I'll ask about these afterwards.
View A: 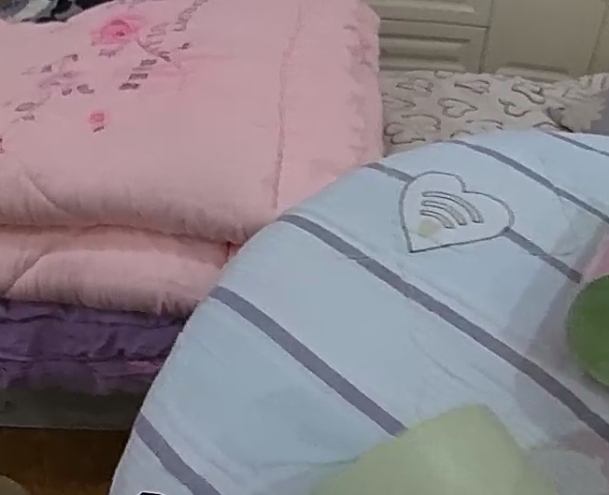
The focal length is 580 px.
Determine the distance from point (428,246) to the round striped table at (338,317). 6 centimeters.
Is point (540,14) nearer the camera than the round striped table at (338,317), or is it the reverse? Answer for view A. The round striped table at (338,317).
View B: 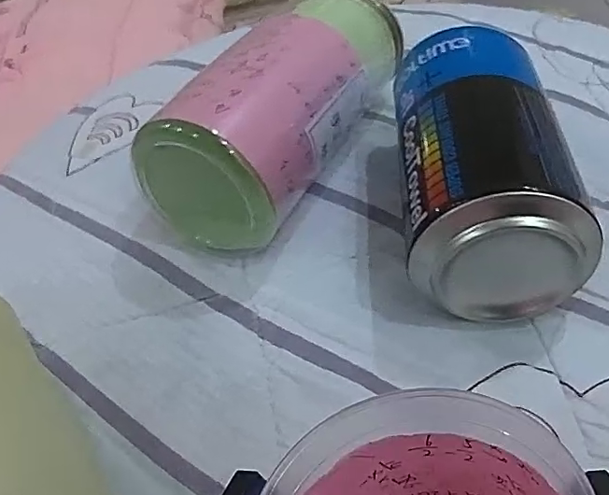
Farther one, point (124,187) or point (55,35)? Point (55,35).
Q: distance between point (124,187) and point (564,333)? 21 centimeters.
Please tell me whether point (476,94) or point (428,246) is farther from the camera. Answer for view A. Point (476,94).
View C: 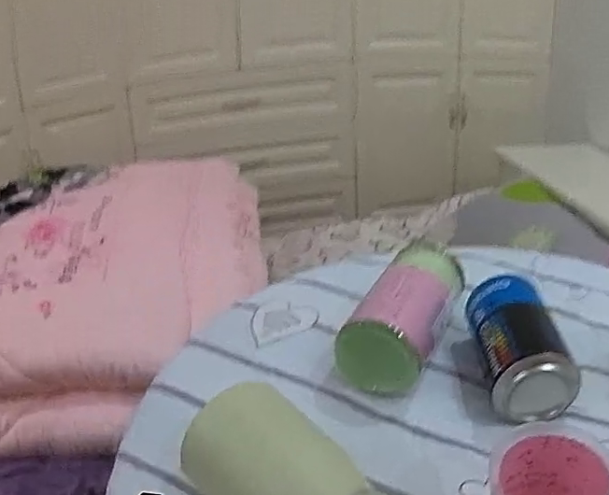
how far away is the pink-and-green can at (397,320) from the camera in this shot 40 centimeters.
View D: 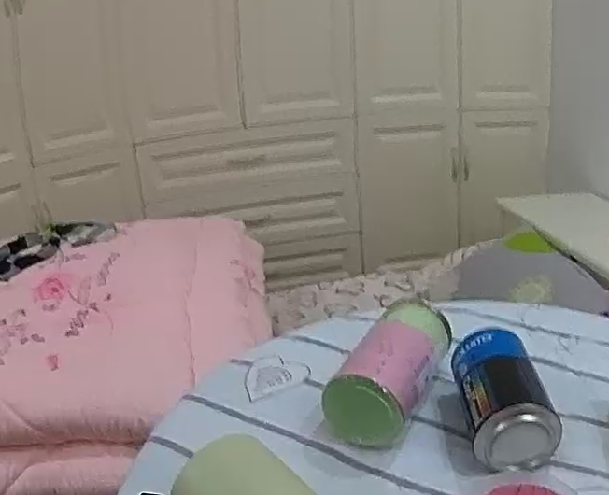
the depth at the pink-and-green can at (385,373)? 41 centimeters.
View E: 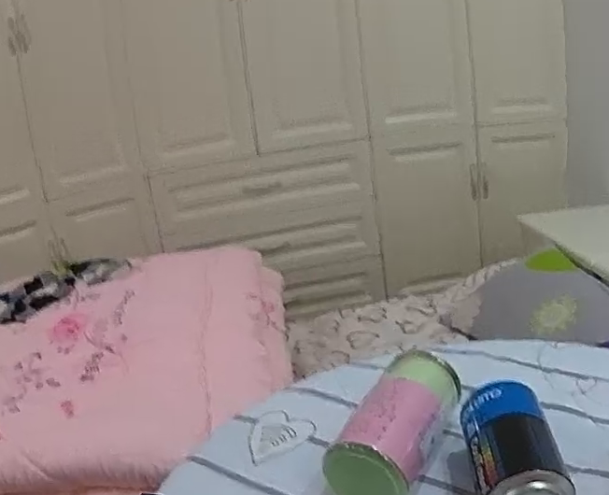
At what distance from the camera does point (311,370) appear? 145 centimeters.
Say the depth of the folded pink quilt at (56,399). 94 centimeters.
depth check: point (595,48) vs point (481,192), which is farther Point (481,192).
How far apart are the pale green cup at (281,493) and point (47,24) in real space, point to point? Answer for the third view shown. 196 centimeters.
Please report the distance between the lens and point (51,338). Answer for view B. 22 centimeters.
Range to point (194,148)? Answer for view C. 202 centimeters.
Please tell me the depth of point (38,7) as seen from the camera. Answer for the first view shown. 114 centimeters.
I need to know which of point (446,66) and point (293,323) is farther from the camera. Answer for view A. Point (446,66).
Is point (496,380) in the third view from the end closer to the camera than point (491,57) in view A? Yes.
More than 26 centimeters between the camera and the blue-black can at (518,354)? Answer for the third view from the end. Yes.
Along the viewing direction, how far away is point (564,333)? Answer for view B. 19 centimeters.
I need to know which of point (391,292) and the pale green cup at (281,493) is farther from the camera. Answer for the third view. Point (391,292).
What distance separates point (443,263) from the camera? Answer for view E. 218 centimeters.
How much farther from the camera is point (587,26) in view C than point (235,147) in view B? 159 centimeters.
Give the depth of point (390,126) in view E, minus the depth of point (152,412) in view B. 183 centimeters.
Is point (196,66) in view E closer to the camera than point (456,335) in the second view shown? No.
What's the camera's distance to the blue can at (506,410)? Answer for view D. 35 centimeters.
